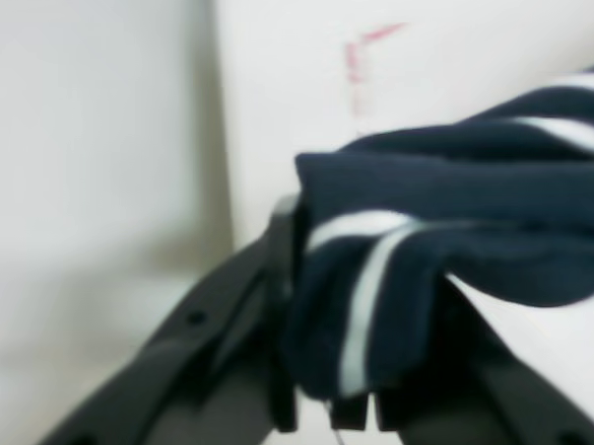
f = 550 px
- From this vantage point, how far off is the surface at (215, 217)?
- Approx. 0.657 m.
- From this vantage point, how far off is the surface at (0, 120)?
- Approx. 0.528 m.
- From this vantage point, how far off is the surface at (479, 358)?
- Approx. 0.076 m.
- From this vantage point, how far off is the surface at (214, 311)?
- Approx. 0.086 m.
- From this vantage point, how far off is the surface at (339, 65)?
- Approx. 0.463 m.
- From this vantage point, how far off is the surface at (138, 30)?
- Approx. 0.639 m.
